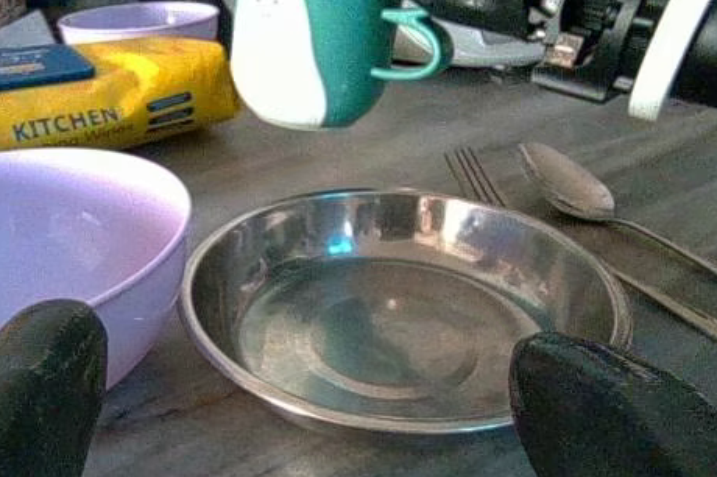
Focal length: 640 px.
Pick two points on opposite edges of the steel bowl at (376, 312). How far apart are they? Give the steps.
Physical span ≈ 15.0 cm
Edges: (181, 312), (628, 312)
Apparent span = 628 - 181 = 447 px
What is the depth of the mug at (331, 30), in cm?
26.3
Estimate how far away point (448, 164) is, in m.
0.39
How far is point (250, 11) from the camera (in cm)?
25.8
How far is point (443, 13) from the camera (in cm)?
22.7
